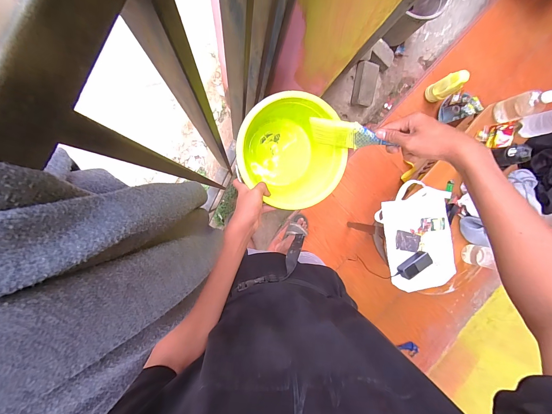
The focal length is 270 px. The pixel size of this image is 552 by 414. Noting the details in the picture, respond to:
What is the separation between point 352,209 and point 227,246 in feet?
4.69

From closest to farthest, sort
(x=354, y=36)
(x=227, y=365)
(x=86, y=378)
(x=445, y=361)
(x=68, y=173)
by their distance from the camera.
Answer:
1. (x=86, y=378)
2. (x=68, y=173)
3. (x=227, y=365)
4. (x=354, y=36)
5. (x=445, y=361)

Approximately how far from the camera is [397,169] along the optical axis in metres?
1.70

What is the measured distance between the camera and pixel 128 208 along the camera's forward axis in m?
0.14

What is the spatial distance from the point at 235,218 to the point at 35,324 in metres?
0.39

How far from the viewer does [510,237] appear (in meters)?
0.35

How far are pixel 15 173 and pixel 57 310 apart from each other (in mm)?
53

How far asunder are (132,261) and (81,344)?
0.140 feet

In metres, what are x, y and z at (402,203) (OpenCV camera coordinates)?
(0.531, -0.013, 1.129)

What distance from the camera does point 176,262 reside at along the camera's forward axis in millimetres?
211

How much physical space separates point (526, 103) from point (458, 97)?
66.5 cm

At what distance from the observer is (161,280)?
0.604 ft

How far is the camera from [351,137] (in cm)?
49.6

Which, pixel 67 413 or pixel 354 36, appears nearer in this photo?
pixel 67 413

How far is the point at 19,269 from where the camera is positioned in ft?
0.27

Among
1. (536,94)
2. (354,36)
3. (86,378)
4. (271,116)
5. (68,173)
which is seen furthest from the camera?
(536,94)

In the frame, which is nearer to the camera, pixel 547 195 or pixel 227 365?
pixel 227 365

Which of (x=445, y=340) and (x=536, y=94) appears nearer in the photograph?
(x=536, y=94)

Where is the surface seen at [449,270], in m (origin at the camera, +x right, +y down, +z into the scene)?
(0.738, 0.270, 1.150)

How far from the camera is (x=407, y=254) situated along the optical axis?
113.3 cm

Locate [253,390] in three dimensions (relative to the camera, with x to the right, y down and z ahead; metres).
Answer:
(-0.022, 0.178, 0.262)

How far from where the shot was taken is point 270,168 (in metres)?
0.72

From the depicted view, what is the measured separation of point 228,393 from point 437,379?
6.752 ft
